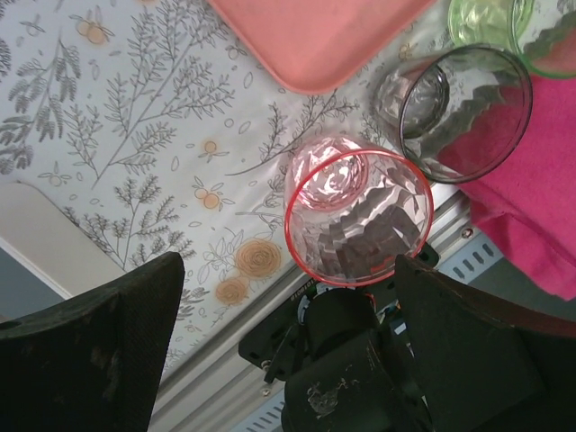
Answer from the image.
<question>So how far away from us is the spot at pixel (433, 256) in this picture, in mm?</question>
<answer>306 millimetres</answer>
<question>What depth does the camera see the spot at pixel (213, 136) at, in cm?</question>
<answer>25.3 centimetres</answer>
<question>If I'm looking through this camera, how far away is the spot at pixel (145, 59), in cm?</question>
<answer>22.8 centimetres</answer>
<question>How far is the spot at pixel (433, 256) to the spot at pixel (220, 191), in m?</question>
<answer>0.190 metres</answer>
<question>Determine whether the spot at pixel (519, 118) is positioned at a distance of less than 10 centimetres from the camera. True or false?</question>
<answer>false</answer>
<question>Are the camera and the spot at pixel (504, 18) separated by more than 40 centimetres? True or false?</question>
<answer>false</answer>
